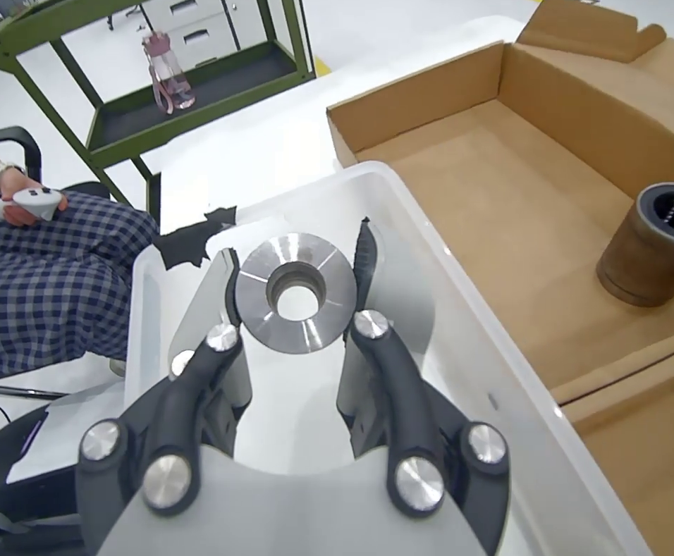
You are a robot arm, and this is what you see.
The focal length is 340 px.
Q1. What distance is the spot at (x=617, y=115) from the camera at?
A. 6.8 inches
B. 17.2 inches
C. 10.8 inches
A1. C

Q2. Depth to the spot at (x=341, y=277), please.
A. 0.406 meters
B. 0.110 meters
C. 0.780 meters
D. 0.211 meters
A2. B

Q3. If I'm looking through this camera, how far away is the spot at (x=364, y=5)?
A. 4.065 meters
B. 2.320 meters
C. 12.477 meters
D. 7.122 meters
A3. B

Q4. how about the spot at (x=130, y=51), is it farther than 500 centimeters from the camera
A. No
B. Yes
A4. A

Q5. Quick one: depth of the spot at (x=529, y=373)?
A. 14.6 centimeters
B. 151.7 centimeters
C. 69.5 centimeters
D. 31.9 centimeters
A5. A

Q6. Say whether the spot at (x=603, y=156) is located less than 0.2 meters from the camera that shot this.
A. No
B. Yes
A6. A

